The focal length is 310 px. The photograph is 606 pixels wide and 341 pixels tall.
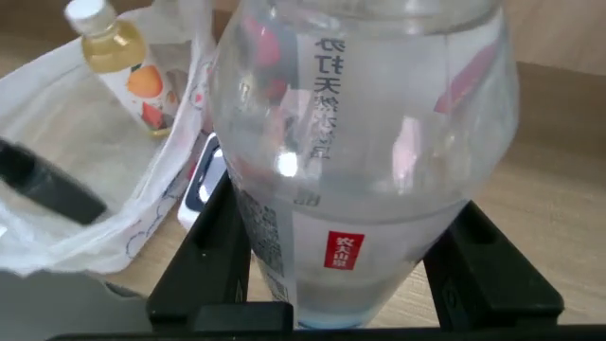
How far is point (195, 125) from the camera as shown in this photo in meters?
0.377

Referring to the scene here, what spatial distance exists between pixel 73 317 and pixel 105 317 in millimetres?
89

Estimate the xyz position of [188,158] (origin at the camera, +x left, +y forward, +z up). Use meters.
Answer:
(0.136, 0.372, 0.012)

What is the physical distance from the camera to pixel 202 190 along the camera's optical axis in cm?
33.9

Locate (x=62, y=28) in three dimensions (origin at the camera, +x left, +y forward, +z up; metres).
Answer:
(0.385, 0.494, 0.224)

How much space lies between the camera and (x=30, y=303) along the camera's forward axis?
2.789 feet

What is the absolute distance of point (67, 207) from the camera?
345 mm

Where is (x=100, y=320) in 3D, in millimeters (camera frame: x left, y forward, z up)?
(540, 826, -410)

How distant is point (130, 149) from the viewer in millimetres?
435

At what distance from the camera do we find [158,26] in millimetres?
410

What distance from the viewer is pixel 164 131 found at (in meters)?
0.428

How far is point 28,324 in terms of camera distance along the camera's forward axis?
0.826 metres

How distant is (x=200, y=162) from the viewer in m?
0.355
